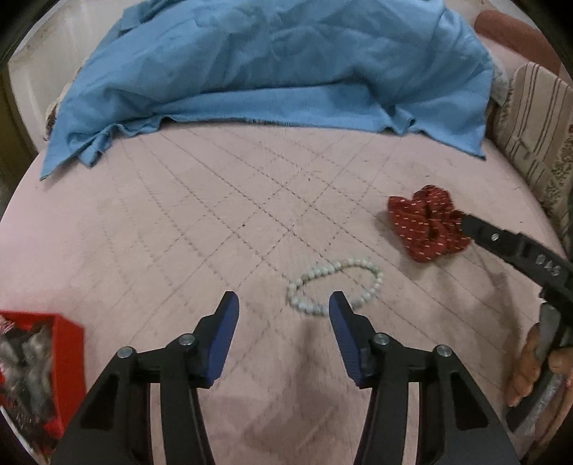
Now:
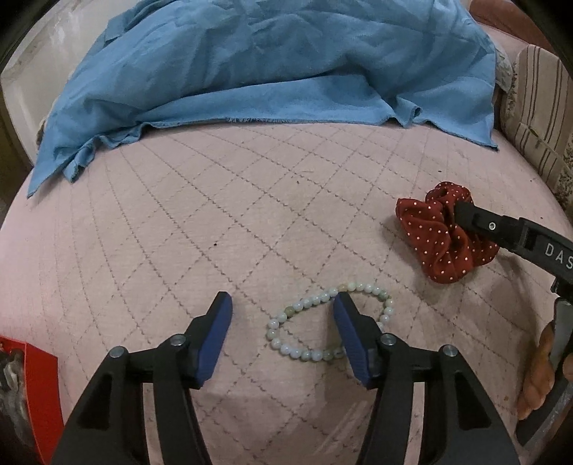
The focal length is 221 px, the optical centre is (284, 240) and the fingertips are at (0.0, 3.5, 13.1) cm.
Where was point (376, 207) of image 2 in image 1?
[371, 203]
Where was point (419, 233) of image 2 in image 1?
[404, 223]
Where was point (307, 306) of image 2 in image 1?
[318, 275]
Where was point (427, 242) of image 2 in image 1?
[411, 231]
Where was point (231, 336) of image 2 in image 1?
[259, 296]
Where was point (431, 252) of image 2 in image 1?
[413, 238]
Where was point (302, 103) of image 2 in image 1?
[311, 109]
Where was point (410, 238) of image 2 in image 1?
[397, 227]
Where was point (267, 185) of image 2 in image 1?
[284, 180]
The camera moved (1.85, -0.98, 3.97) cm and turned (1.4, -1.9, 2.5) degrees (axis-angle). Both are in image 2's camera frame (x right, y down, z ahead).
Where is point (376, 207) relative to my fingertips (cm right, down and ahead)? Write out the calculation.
Same point in image 1: (371, 203)
Lens distortion: small
With the camera's turn undone = (371, 203) rotated by (-1.4, 1.9, -2.5) degrees = (378, 204)
Shift in y = 204 - 207 = -3 px, too small to triangulate
Estimated depth ≈ 16.1 cm
Right of the camera ≈ 7.2 cm
Down from the camera ≈ -2.6 cm
Offset = (right, down, depth) - fingertips = (7.2, -2.6, 16.1) - (0.0, 3.5, 13.1) = (7.2, -6.1, 3.0) cm
Would the fingertips close on that exact spot? no
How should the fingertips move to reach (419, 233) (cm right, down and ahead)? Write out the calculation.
Same point in image 1: (404, 223)
Lens distortion: too large to triangulate
Estimated depth ≈ 12.3 cm
Right of the camera ≈ 8.7 cm
Down from the camera ≈ -0.4 cm
Offset = (right, down, depth) - fingertips = (8.7, -0.4, 12.3) - (0.0, 3.5, 13.1) = (8.7, -3.9, -0.8) cm
Would the fingertips close on that exact spot? no
